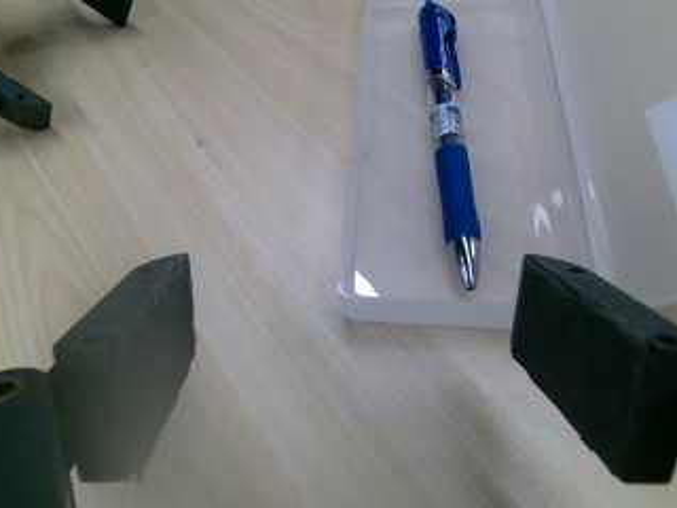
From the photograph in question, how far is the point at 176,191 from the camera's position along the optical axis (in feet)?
0.61

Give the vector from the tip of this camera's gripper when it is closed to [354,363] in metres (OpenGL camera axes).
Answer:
(0.002, -0.027, -0.031)

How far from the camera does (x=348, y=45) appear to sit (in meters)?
0.22

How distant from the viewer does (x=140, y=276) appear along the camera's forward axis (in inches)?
3.28

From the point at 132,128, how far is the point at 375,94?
0.11 metres

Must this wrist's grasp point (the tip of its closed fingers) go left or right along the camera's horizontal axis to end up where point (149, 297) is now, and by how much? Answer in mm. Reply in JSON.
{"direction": "left", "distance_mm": 35}

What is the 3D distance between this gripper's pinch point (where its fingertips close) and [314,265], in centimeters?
5.1

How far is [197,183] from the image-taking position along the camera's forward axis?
187 millimetres

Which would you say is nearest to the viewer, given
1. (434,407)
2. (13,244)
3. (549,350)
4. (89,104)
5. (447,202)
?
(549,350)

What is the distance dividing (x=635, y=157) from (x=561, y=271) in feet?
0.37

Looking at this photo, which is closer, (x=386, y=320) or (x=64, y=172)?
(x=386, y=320)

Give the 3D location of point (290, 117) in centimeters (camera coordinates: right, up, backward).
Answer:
(-2.1, 6.0, -20.0)

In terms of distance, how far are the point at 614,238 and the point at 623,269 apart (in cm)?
1.2

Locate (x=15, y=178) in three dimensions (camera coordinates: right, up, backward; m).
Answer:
(-0.146, 0.034, -0.200)

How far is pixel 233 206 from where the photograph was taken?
0.588 feet

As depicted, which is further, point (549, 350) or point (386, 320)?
point (386, 320)

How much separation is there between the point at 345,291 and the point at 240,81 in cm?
12.2

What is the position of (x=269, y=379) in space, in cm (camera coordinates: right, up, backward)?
(-2.2, -3.9, -14.3)

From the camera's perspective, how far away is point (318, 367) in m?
0.14

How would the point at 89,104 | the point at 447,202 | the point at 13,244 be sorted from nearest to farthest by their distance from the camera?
the point at 447,202
the point at 13,244
the point at 89,104

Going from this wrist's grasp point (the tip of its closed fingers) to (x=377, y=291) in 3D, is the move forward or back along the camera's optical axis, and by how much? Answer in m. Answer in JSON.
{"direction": "forward", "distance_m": 0.042}

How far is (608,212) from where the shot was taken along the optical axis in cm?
16.1

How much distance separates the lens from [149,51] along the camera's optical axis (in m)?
0.24

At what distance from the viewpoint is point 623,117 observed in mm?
181

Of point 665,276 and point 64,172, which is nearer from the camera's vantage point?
point 665,276

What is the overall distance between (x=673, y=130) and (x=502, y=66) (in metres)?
0.07
